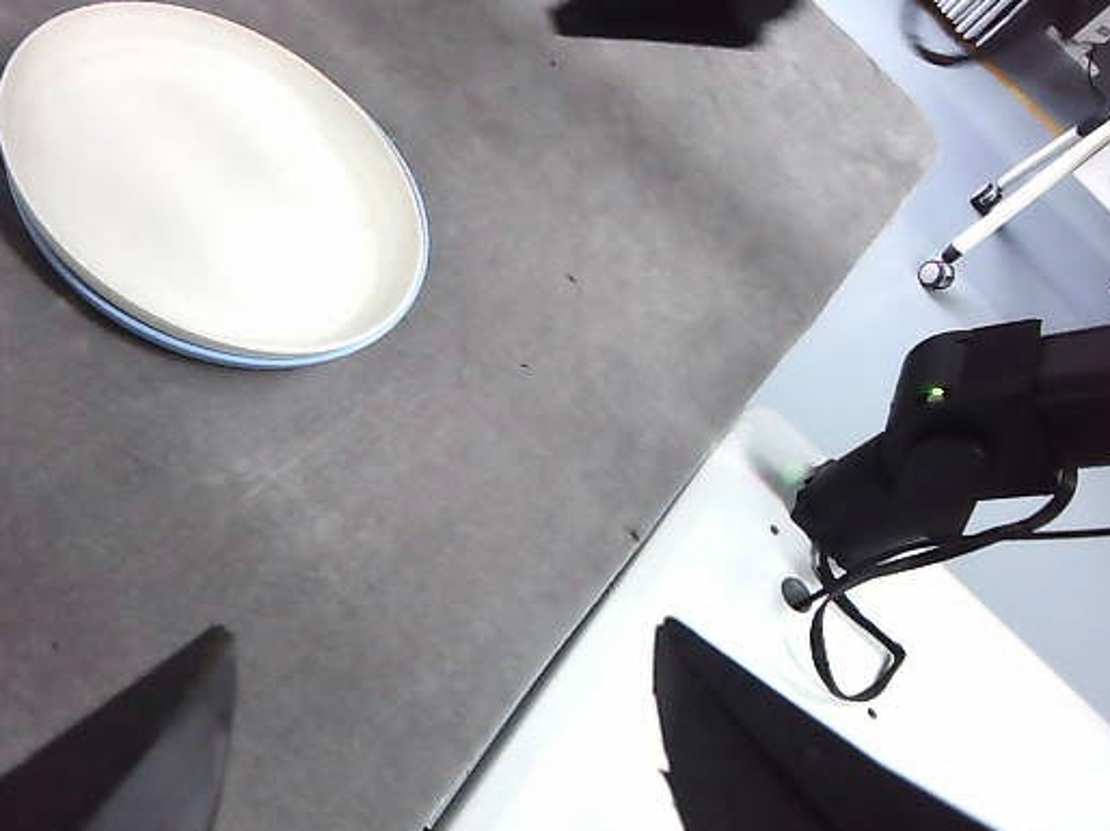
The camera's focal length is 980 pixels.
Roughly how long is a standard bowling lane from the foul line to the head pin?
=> About 18 metres (60 feet)
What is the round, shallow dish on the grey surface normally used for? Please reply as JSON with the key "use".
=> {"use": "serving or holding food"}
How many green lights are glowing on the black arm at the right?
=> There is one clear green light on the arm's body.
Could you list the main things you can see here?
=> Plate, grey mat, gripper jaws, black robot arm, cables, wheeled stand legs
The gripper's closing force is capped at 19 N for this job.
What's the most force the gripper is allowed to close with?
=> 19 N
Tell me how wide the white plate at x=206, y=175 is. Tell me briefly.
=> Around 20.8 centimeters, I'd say.
